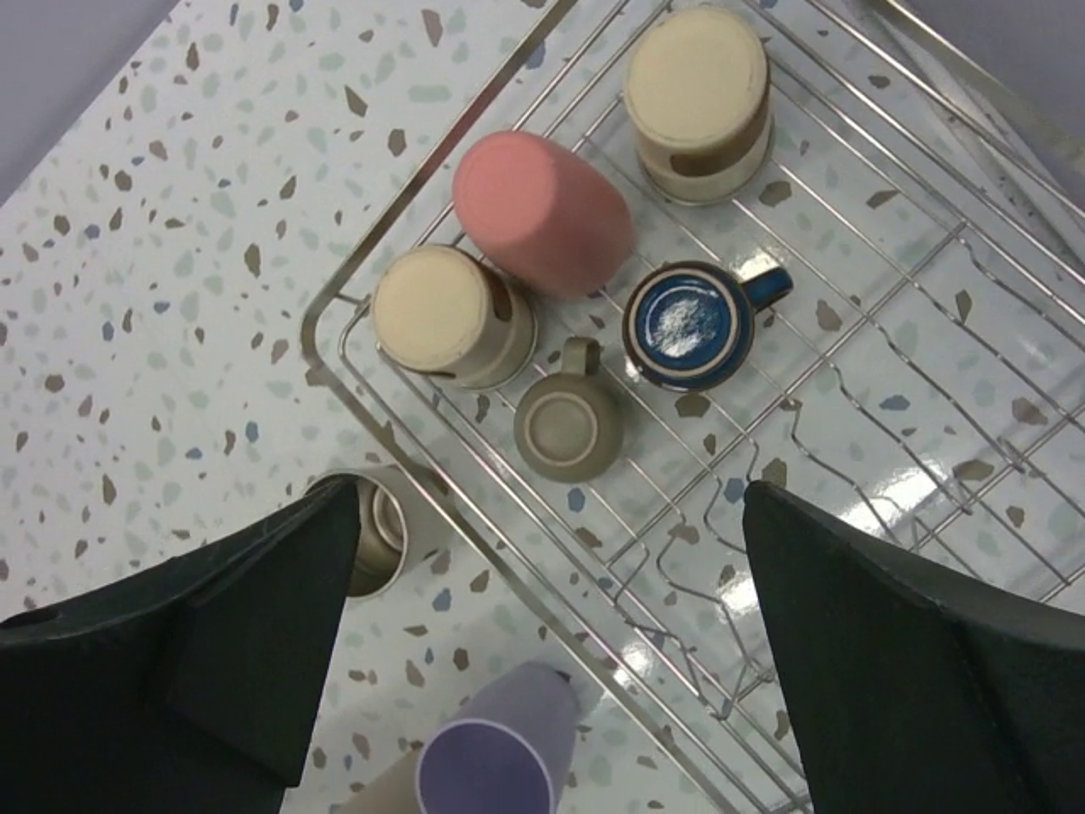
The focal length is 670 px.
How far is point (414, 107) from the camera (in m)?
0.45
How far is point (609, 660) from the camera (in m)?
0.44
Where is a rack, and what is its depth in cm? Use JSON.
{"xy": [909, 390], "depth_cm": 38.2}
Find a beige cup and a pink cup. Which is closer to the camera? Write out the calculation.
Beige cup: at (450, 317), depth: about 33.3 cm
Pink cup: at (536, 207), depth: about 29.8 cm
Compare the depths: 29.8 < 33.3
Closer: pink cup
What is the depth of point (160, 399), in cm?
51.9
